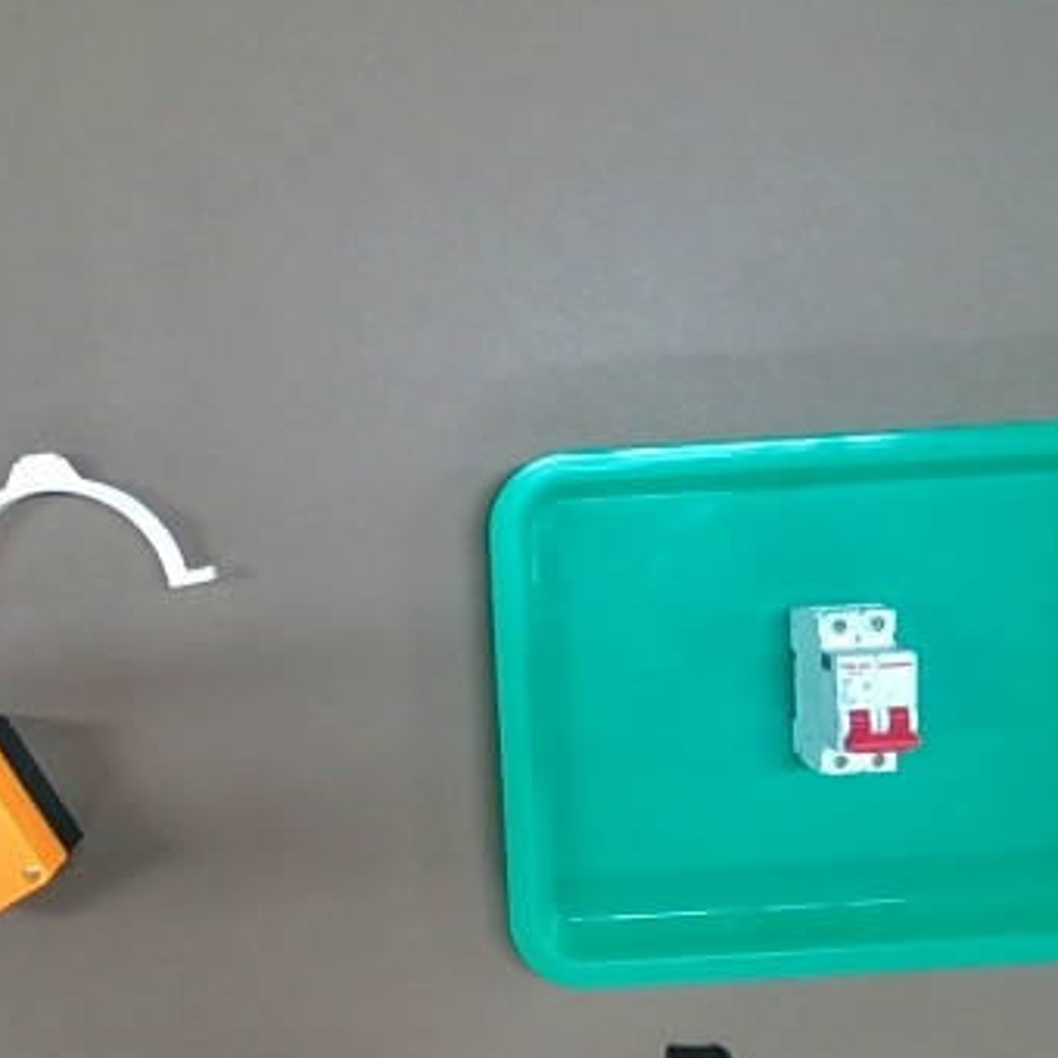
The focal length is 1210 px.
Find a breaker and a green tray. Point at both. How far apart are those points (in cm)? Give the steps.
Breaker: at (857, 723), depth ≈ 53.5 cm
Green tray: at (676, 847), depth ≈ 61.6 cm
Gap in the image plane ≈ 9.3 cm
Depth gap = 61.6 − 53.5 = 8.1 cm
Distance = √(gap in the image plane² + depth gap²) = √(9.3² + 8.1²) = 12.3 cm
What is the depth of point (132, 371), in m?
0.584
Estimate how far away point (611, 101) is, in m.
0.563
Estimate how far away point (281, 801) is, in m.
0.615
